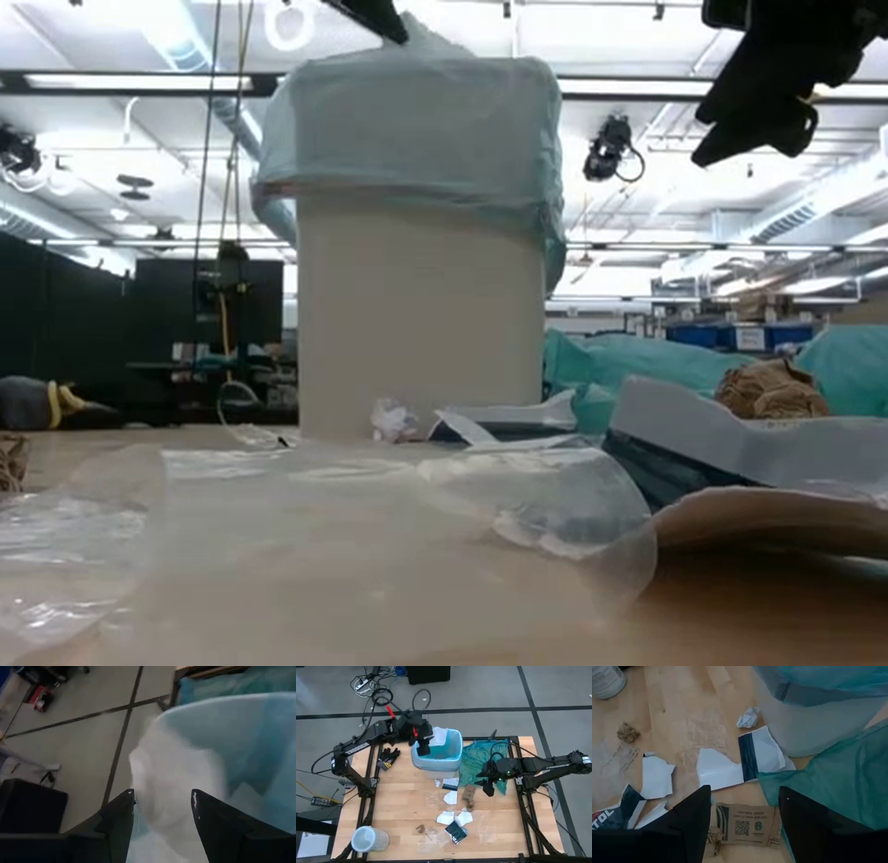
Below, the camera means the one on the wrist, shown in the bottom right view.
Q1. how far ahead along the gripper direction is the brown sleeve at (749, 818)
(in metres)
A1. 0.14 metres

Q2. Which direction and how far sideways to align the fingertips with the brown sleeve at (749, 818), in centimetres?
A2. Right 2 centimetres

